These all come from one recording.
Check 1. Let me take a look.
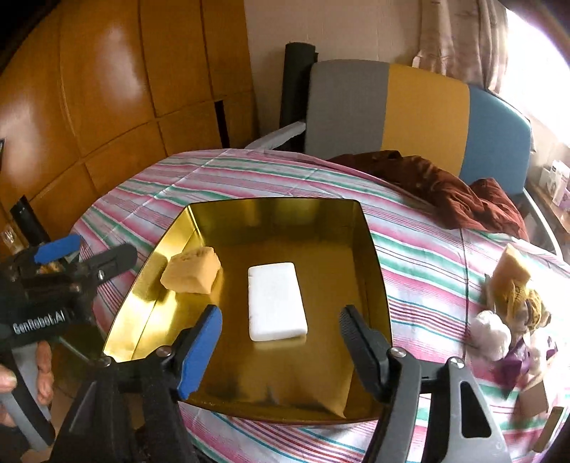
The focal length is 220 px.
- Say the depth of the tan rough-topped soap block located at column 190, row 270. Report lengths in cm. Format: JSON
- {"value_cm": 24.7}
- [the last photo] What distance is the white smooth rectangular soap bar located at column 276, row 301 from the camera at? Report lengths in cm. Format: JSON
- {"value_cm": 22.6}
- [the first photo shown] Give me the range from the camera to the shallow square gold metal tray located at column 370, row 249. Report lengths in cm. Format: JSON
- {"value_cm": 23.2}
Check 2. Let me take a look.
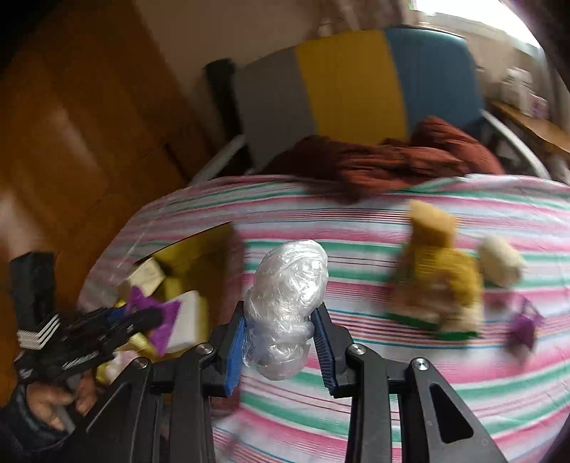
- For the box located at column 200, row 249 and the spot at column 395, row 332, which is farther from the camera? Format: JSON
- {"value": "box located at column 200, row 249"}
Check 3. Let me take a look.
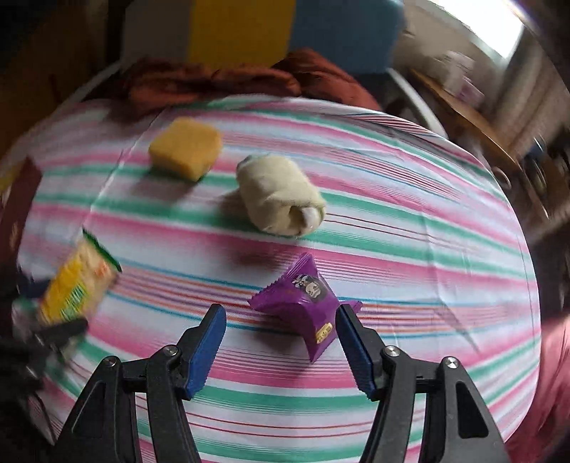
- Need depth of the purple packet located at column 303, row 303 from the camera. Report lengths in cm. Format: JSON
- {"value_cm": 12.7}
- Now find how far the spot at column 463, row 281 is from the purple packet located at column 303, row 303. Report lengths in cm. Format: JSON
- {"value_cm": 20.5}
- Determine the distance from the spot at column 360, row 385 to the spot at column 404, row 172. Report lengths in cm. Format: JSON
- {"value_cm": 26.3}
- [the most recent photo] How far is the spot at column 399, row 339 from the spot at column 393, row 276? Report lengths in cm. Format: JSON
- {"value_cm": 5.7}
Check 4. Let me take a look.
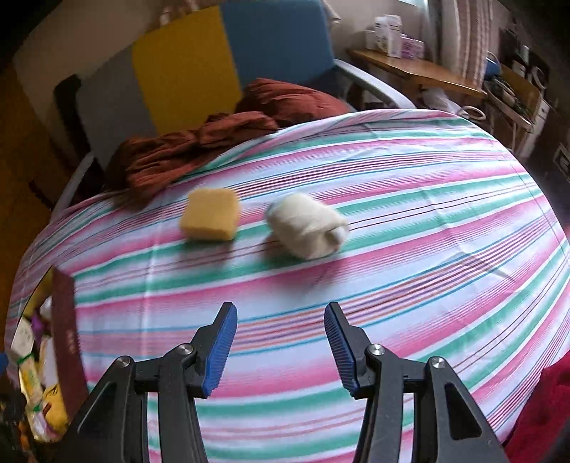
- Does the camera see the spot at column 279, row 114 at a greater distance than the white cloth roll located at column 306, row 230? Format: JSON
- {"value": true}
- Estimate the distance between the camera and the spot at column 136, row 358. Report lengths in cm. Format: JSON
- {"value_cm": 17.7}
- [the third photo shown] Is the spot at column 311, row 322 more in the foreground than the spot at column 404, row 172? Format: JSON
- {"value": true}
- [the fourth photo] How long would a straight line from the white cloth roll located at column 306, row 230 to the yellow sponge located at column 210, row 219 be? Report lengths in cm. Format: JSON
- {"value_cm": 10.0}
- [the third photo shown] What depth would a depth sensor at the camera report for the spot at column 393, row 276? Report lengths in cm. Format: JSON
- {"value_cm": 17.7}
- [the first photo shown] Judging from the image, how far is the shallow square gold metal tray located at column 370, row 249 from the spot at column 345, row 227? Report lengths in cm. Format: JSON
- {"value_cm": 9.7}
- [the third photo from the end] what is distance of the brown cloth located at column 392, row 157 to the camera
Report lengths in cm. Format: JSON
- {"value_cm": 32.6}
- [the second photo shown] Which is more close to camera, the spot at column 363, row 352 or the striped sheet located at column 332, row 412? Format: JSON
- {"value": "spot at column 363, row 352"}
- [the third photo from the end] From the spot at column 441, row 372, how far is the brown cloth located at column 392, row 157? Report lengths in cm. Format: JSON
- {"value_cm": 33.9}
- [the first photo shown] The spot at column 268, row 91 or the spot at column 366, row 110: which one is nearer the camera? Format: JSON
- {"value": "spot at column 366, row 110"}
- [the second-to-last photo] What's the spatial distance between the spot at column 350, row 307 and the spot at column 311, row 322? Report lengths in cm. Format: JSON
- {"value_cm": 2.8}
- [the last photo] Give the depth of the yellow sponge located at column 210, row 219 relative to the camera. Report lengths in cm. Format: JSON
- {"value_cm": 21.7}
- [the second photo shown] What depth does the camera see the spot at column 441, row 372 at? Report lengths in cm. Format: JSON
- {"value_cm": 14.6}
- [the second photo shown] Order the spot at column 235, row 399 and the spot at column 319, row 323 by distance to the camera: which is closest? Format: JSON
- {"value": "spot at column 319, row 323"}
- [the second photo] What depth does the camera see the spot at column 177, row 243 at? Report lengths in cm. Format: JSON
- {"value_cm": 37.4}
